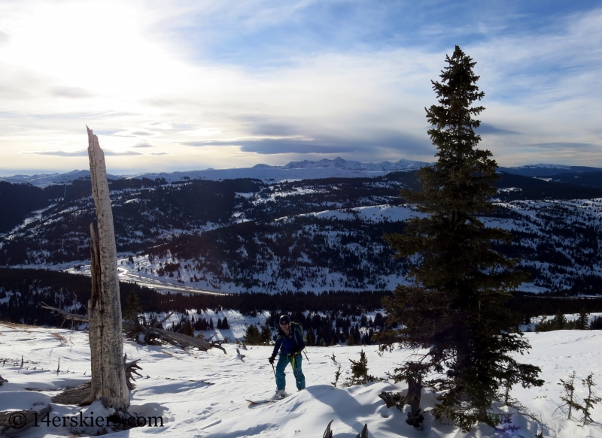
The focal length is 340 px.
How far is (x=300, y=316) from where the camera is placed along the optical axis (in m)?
78.8

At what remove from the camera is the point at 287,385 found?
374 inches

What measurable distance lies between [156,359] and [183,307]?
63.4 m

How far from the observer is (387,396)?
6.16 m

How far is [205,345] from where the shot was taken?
50.0ft

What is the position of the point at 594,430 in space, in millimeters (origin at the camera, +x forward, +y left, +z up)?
(5488, -4734, -3419)

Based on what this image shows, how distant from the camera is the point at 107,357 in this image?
6.64m

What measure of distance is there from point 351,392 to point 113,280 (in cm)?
518

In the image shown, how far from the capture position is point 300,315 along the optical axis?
261 feet

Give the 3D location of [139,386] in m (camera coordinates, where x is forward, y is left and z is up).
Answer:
(8.59, 4.07, -4.23)

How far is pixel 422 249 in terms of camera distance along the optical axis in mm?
6105

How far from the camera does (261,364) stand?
12.9 metres

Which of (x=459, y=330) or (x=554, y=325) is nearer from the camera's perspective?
(x=459, y=330)

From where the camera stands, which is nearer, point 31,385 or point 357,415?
point 357,415

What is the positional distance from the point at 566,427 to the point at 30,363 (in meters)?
12.6

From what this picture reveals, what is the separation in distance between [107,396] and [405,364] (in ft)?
18.9

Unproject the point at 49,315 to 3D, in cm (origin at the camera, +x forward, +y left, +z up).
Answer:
(7294, 5390, -2062)

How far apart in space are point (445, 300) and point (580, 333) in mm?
15537

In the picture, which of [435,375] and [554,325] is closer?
[435,375]

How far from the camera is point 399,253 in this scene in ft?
20.4

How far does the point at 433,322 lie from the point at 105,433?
6.05m

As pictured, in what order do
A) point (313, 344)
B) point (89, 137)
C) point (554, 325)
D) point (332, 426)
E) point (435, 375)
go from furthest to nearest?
point (313, 344), point (554, 325), point (435, 375), point (89, 137), point (332, 426)

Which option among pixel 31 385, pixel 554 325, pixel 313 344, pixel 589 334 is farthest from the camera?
pixel 313 344
